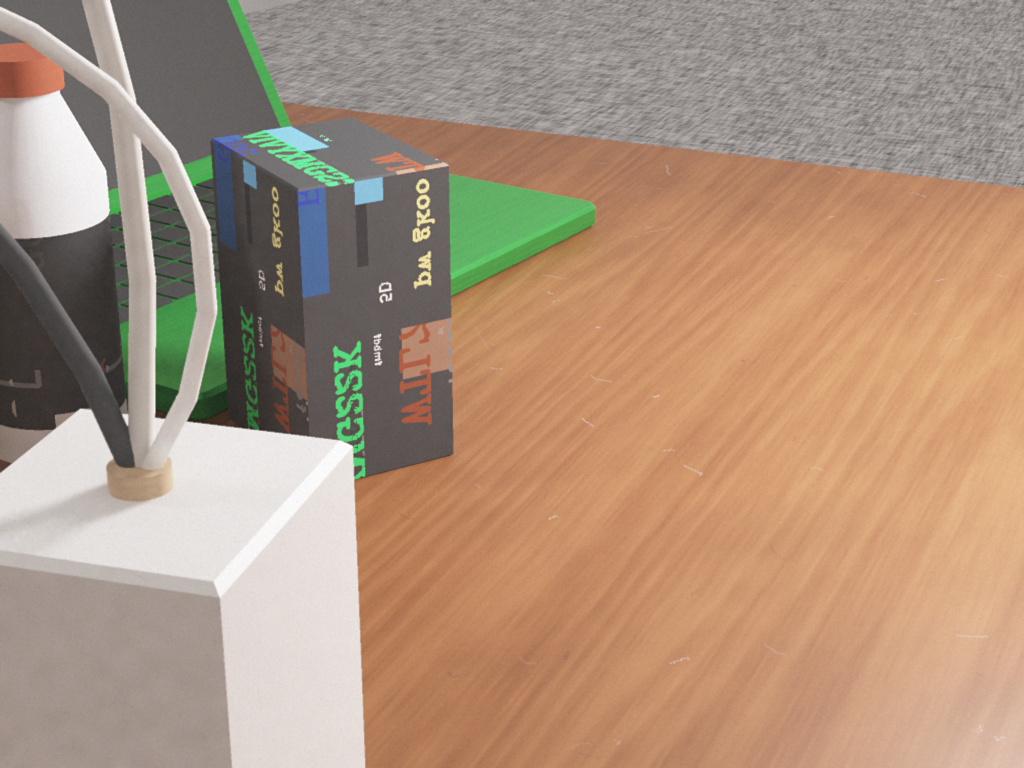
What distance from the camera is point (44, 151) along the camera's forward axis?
677 millimetres

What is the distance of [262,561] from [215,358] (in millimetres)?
425

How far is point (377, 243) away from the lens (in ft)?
2.209

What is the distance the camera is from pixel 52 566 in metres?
0.356

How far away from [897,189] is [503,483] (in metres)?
0.422

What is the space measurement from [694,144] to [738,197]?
2345mm

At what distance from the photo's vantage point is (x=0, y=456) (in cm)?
72.1

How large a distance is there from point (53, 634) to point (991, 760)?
0.948 feet

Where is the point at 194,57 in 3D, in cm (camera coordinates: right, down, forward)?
(-17.2, -17.7, 103.1)

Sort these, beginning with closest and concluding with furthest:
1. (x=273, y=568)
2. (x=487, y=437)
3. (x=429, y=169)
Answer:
(x=273, y=568) < (x=429, y=169) < (x=487, y=437)

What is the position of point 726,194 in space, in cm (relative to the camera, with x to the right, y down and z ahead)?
(11.6, -10.3, 102.8)

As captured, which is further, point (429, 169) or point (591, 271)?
point (591, 271)

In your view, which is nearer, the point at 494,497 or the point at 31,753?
the point at 31,753

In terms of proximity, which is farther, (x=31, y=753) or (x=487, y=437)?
(x=487, y=437)

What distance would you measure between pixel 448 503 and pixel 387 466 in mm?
35

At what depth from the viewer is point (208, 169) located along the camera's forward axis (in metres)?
1.021

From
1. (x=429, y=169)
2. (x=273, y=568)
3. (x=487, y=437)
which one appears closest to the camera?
(x=273, y=568)

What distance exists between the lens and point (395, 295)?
0.685 m

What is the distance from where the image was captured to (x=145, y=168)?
0.987 m

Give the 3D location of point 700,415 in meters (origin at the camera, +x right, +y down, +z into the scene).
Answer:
(0.075, 0.013, 0.757)

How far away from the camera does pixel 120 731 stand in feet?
1.199

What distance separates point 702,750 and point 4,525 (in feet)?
0.796

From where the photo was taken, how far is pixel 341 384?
685mm
